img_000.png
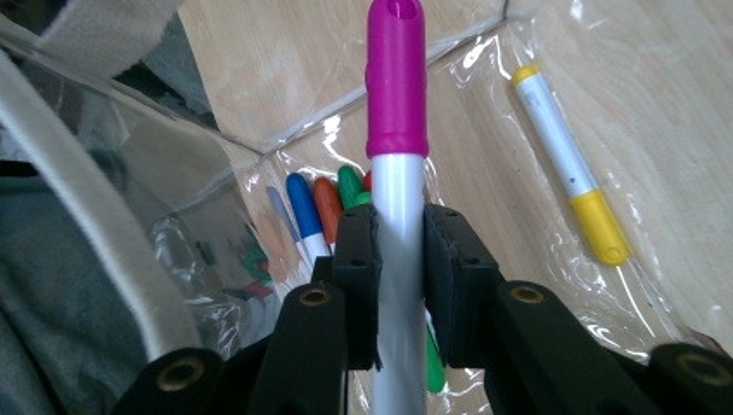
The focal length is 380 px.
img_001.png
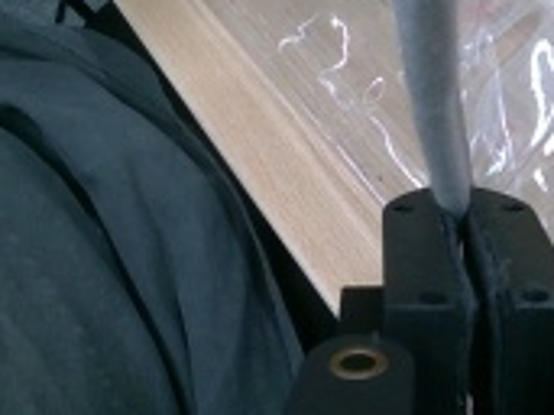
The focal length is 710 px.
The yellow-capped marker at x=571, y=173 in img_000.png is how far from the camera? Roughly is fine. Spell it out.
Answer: twenty-three centimetres
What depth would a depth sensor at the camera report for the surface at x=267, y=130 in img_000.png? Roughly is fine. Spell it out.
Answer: twenty-eight centimetres
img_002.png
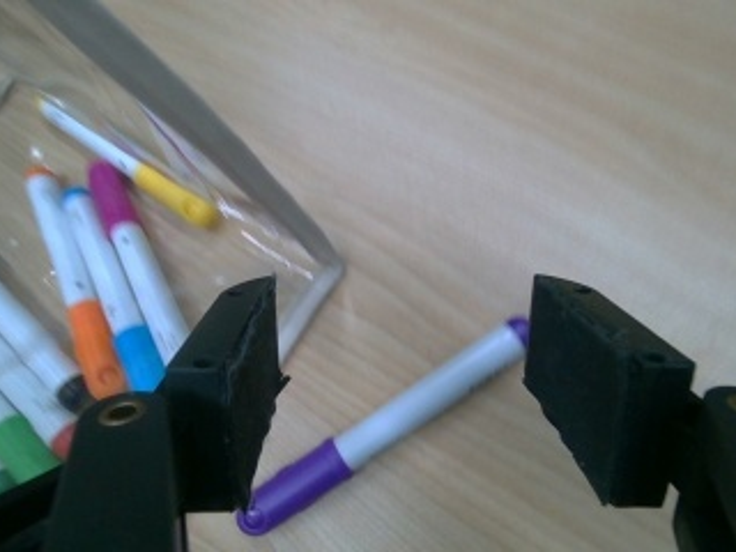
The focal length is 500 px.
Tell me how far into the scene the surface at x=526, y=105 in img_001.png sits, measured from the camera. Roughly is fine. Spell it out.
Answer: twenty-two centimetres
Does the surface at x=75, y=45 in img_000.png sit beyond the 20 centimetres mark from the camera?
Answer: no
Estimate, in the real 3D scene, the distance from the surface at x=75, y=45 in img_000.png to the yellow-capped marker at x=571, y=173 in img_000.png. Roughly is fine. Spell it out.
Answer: twenty-four centimetres
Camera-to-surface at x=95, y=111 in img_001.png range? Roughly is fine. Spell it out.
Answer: thirty centimetres
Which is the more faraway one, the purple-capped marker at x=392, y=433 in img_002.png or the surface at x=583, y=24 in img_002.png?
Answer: the surface at x=583, y=24 in img_002.png
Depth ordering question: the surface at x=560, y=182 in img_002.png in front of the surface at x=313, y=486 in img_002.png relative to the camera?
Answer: no
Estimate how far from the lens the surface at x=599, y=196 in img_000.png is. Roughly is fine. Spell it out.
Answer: twenty-two centimetres
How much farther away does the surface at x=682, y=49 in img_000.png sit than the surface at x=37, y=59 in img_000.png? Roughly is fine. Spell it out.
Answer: twelve centimetres
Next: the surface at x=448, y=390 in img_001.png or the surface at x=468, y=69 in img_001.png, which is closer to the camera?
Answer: the surface at x=448, y=390 in img_001.png
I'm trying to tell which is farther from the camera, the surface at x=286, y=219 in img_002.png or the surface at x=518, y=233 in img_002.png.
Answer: the surface at x=518, y=233 in img_002.png
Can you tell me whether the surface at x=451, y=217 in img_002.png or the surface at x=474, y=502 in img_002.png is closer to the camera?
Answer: the surface at x=474, y=502 in img_002.png
